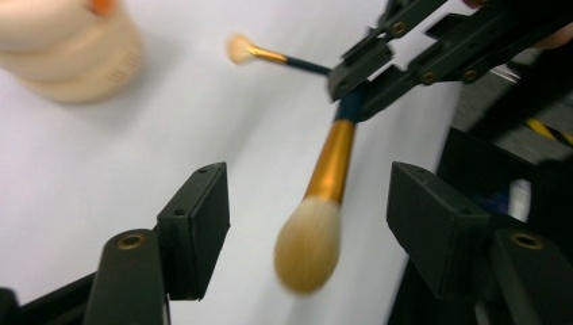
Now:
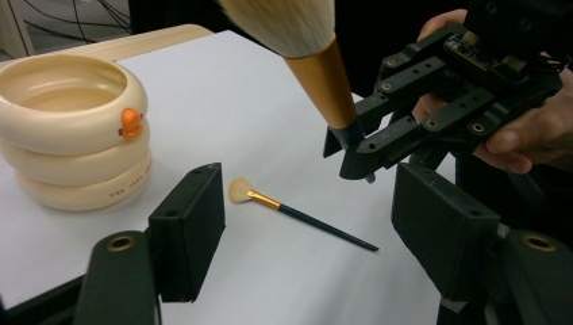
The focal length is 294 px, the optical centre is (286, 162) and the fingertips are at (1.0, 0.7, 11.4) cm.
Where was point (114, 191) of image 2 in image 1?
[116, 76]
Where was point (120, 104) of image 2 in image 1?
out of view
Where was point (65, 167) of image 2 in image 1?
[57, 60]
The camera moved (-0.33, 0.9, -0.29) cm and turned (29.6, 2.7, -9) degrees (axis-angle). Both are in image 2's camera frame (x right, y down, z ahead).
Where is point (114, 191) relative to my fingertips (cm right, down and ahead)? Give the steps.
In image 1: (116, 76)
Lens distortion: small, but the parallax is too slight for a reliable depth
Estimated depth ≈ 24.4 cm
Right of the camera = (x - centre x) · depth / focal length = (114 - 286) · 24.4 / 294 = -14.3 cm
Down from the camera = (y - centre y) · depth / focal length = (191 - 162) · 24.4 / 294 = 2.4 cm
Offset = (right, down, depth) - fingertips = (-14.3, 2.4, 24.4) - (1.0, 0.7, 11.4) = (-15.3, 1.7, 13.0) cm
Between the fingers? no
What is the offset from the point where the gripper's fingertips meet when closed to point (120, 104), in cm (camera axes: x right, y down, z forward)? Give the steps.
In image 1: out of view, so can't triangulate
Estimated depth ≈ 21.1 cm
Right of the camera = (x - centre x) · depth / focal length = (120 - 286) · 21.1 / 294 = -11.9 cm
Down from the camera = (y - centre y) · depth / focal length = (104 - 162) · 21.1 / 294 = -4.2 cm
Offset = (right, down, depth) - fingertips = (-11.9, -4.2, 21.1) - (1.0, 0.7, 11.4) = (-12.9, -4.9, 9.7) cm
Between the fingers? no
